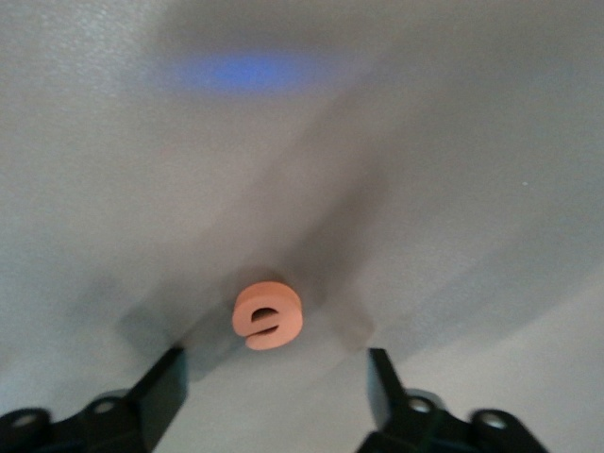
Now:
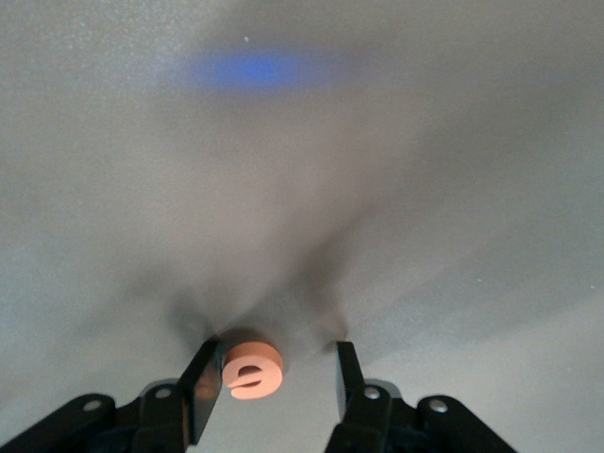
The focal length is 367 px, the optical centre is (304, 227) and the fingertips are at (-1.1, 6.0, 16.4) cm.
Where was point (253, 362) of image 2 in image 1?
[268, 304]
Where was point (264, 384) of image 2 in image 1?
[283, 330]
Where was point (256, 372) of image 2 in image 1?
[272, 316]
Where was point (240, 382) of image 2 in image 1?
[254, 329]
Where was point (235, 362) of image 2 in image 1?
[246, 305]
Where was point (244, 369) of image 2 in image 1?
[259, 312]
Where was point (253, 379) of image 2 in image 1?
[269, 325]
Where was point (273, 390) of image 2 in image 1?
[293, 336]
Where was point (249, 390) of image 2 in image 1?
[266, 338]
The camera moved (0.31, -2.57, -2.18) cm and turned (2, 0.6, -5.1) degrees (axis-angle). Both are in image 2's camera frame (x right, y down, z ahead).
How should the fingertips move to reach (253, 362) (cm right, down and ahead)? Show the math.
Same point in image 1: (268, 304)
Lens distortion: small
Corrected for the turn = (268, 304) rotated by (-2, -0.6, 5.1) degrees = (256, 314)
Parallax in y = 314 - 362 = -48 px
Pixels from centre = 314 - 227 = 87 px
Depth = (focal length · move down - pixels from centre · move ahead) / parallax = (367 · (-2.57) - 87 · (-2.18)) / (-48) = (-943.19 - (-189.66)) / (-48) = -753.53 / (-48) = 15.7 cm
Right of the camera = (x - centre x) · depth / focal length = (253 - 304) · 15.7 / 367 = -2.2 cm
Down from the camera = (y - centre y) · depth / focal length = (362 - 227) · 15.7 / 367 = 5.8 cm
From the fingertips = (right, down, depth) - fingertips = (-2.2, 5.8, 15.7) - (-1.1, 6.0, 16.4) = (-1.1, -0.2, -0.7) cm
Between the fingers? yes
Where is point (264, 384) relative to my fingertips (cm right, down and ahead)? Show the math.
Same point in image 1: (283, 330)
Lens distortion: small
Corrected for the turn = (283, 330) rotated by (-2, -0.6, 5.1) degrees = (269, 342)
Parallax in y = 342 - 384 = -42 px
Pixels from centre = 342 - 227 = 115 px
Depth = (focal length · move down - pixels from centre · move ahead) / parallax = (367 · (-2.57) - 115 · (-2.18)) / (-42) = (-943.19 - (-250.7)) / (-42) = -692.49 / (-42) = 16.5 cm
Right of the camera = (x - centre x) · depth / focal length = (264 - 304) · 16.5 / 367 = -1.8 cm
Down from the camera = (y - centre y) · depth / focal length = (384 - 227) · 16.5 / 367 = 7.1 cm
From the fingertips = (right, down, depth) - fingertips = (-1.8, 7.1, 16.5) - (-1.1, 6.0, 16.4) = (-0.7, 1.1, 0.1) cm
Between the fingers? maybe
